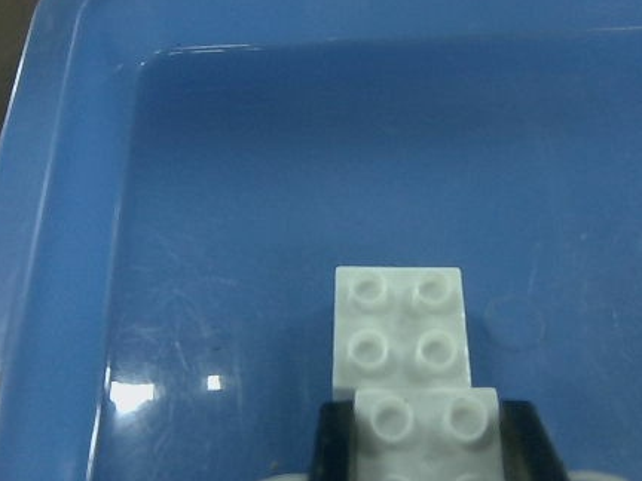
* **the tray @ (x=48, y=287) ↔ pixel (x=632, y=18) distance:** 22 centimetres
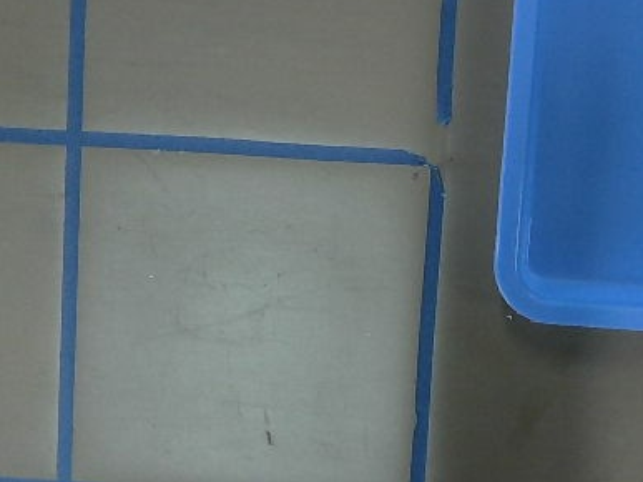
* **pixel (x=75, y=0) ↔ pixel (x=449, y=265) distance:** 30 centimetres
